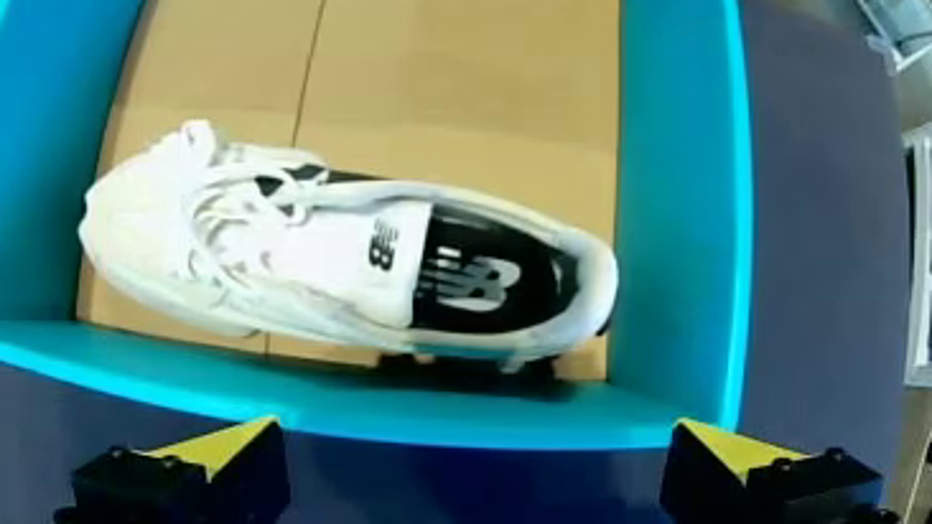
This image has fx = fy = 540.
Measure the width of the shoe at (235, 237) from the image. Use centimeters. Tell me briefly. Just about 7.1 centimetres.
